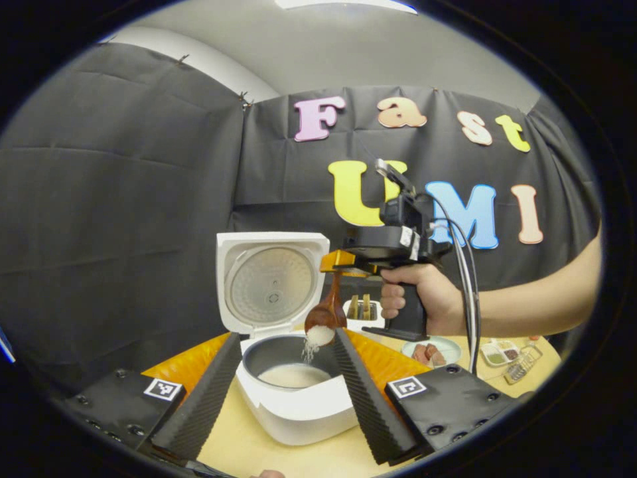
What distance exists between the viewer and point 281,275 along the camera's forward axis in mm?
443

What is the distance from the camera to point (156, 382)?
50 millimetres

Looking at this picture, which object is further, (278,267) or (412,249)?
(278,267)

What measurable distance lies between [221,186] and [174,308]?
68.7 centimetres

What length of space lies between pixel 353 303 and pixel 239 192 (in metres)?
0.820

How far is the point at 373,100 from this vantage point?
896 mm

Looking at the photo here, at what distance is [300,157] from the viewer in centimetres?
98.4

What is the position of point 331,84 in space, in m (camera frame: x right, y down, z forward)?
(0.279, -2.221, 2.017)

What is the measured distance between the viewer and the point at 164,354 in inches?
23.13

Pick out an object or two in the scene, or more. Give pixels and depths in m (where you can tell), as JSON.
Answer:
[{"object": "wooden spoon", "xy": [325, 312]}, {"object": "table", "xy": [243, 451]}, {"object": "plate", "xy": [449, 345]}, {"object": "rice cooker", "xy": [293, 392], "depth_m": 0.271}, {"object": "toaster", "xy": [361, 309], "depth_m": 0.607}, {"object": "small divided tray", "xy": [496, 353]}]

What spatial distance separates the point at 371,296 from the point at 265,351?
1.912ft

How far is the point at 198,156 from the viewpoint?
0.793 m

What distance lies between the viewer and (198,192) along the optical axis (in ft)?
2.656

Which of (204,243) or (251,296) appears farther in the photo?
(204,243)

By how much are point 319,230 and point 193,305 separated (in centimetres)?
68.2

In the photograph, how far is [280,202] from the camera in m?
0.979

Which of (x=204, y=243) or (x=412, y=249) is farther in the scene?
(x=204, y=243)

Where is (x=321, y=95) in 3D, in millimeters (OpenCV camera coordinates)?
(63, -960, 989)
